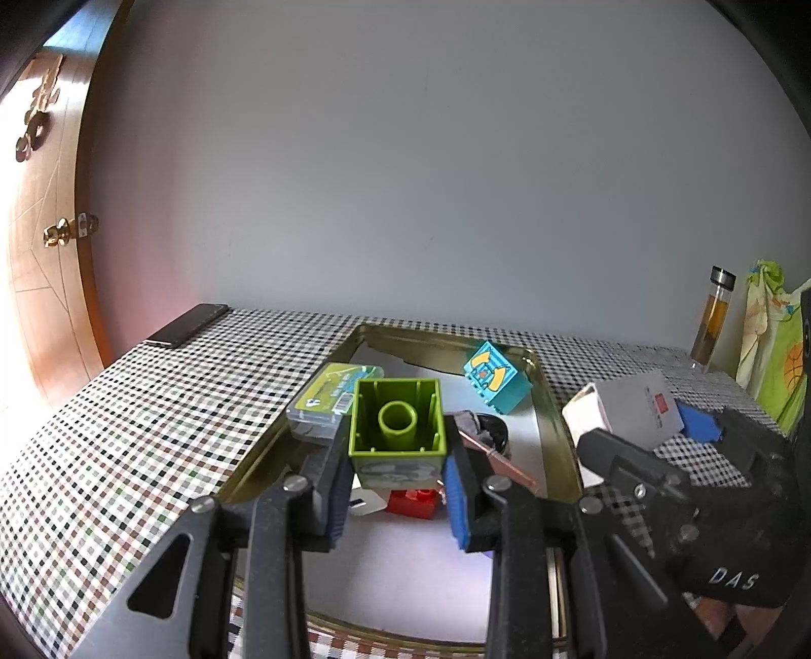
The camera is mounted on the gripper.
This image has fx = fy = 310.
How far should the jaws open to grab the teal brick near column 497, row 378? In m, please. Digits only. 0.043
What depth would a depth sensor at the camera report for the gold metal tray? In m, please. Digits only. 0.215
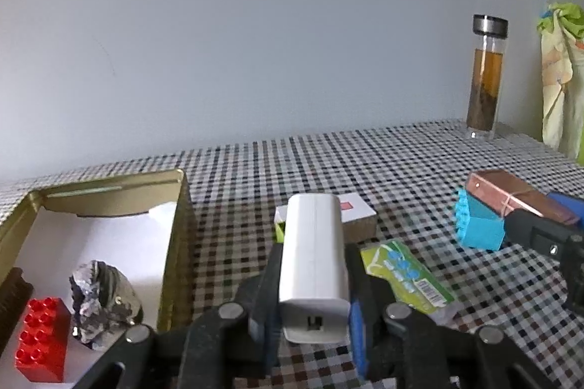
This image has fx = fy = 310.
How far should the jaws open to grab the white charger block? In m, please. Digits only. 0.021
What depth would a depth sensor at the camera report for the grey stone? In m, please. Digits only. 0.140
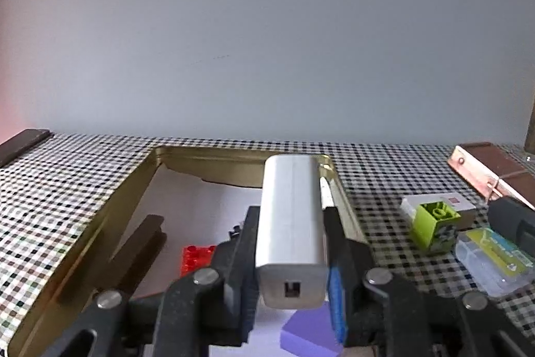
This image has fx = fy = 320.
What depth would a depth sensor at the camera report for the dark wooden bar? In m, please. Digits only. 0.192
